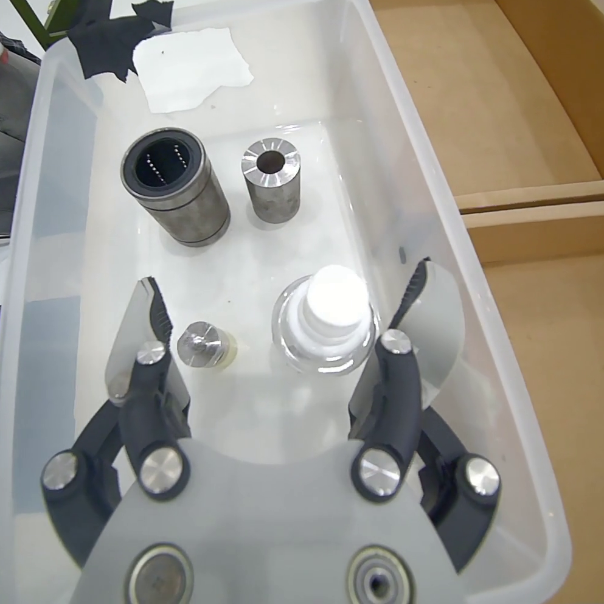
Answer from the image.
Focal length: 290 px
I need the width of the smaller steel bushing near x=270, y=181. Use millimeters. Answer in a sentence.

The real width of the smaller steel bushing near x=270, y=181 is roughly 35 millimeters.

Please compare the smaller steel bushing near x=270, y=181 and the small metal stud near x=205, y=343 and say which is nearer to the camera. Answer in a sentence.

Of the smaller steel bushing near x=270, y=181 and the small metal stud near x=205, y=343, nearest the camera position is the small metal stud.

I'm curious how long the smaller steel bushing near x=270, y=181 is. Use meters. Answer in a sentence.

Taking its longest dimension, the smaller steel bushing near x=270, y=181 measures about 0.062 meters.

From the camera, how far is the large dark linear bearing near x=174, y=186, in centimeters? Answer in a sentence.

The camera sees the large dark linear bearing near x=174, y=186 at a depth of 16.4 centimeters.

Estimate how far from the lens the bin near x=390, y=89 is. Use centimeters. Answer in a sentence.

The bin near x=390, y=89 is at a depth of 14.4 centimeters.

